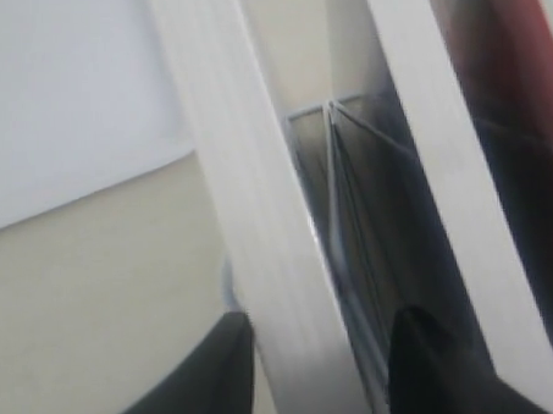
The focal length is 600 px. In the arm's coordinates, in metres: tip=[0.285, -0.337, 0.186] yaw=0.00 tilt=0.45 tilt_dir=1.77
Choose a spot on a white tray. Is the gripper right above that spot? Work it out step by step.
White tray: pixel (44, 76)
Going straight down, the gripper lands at: (330, 381)
Error right in the picture ≈ -0.186 m
Error up in the picture ≈ 0.136 m
Picture right, in the arm's axes = (cos(yaw), sin(yaw)) = (cos(0.00), sin(0.00)) = (1.000, 0.000)
Picture up, in the arm's axes = (-sin(yaw), cos(yaw)) = (0.000, 1.000)
Move = error right × picture right + error up × picture up = -0.186 × (1.000, 0.000) + 0.136 × (0.000, 1.000) = (-0.186, 0.136) m
New position = tip + move = (0.285, -0.337) + (-0.186, 0.136) = (0.099, -0.201) m
Distance to move = √((-0.186)² + 0.136²) = 0.230 m
Lined up (within 0.02 m)? 0.230 ≥ 0.02, so no
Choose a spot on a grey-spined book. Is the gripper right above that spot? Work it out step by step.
Grey-spined book: pixel (276, 260)
Going straight down, the gripper lands at: (330, 381)
Error right in the picture ≈ -0.010 m
Error up in the picture ≈ 0.024 m
Picture right, in the arm's axes = (cos(yaw), sin(yaw)) = (cos(0.00), sin(0.00)) = (1.000, 0.000)
Picture up, in the arm's axes = (-sin(yaw), cos(yaw)) = (0.000, 1.000)
Move = error right × picture right + error up × picture up = -0.010 × (1.000, 0.000) + 0.024 × (0.000, 1.000) = (-0.010, 0.024) m
New position = tip + move = (0.285, -0.337) + (-0.010, 0.024) = (0.275, -0.313) m
Distance to move = √((-0.010)² + 0.024²) = 0.026 m
Lined up (within 0.02 m)? 0.026 ≥ 0.02, so no
